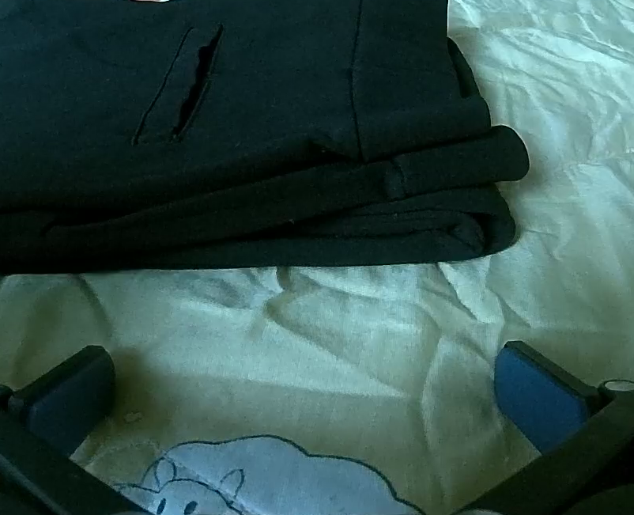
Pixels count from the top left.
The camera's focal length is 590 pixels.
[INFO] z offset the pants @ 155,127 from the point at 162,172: 2.8 centimeters
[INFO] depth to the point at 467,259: 17.9 centimeters
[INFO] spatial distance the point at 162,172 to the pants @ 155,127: 3.6 centimeters
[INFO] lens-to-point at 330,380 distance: 14.5 centimeters
